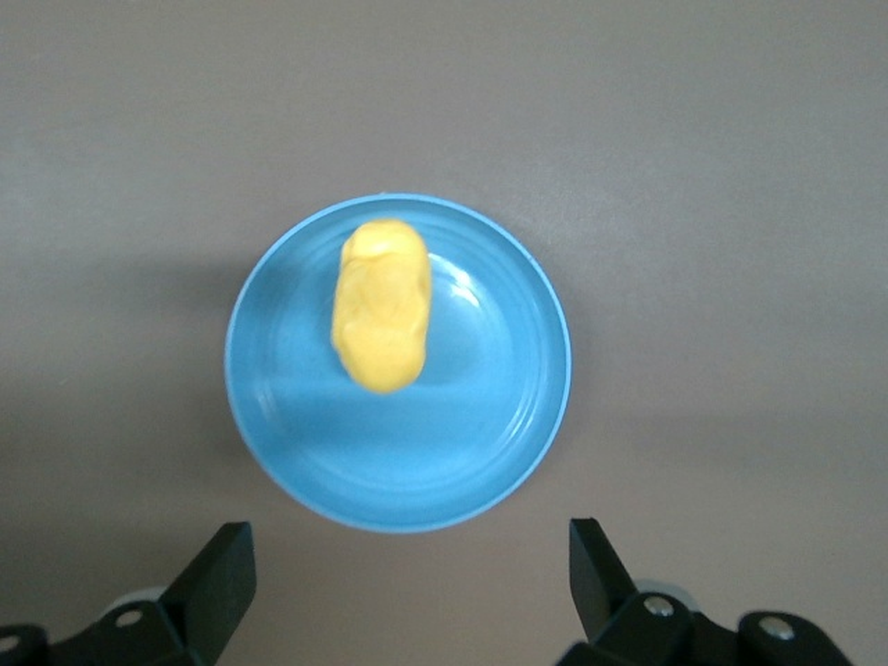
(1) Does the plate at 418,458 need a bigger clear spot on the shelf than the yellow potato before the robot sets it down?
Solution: Yes.
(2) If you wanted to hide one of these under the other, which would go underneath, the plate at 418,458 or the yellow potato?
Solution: The yellow potato.
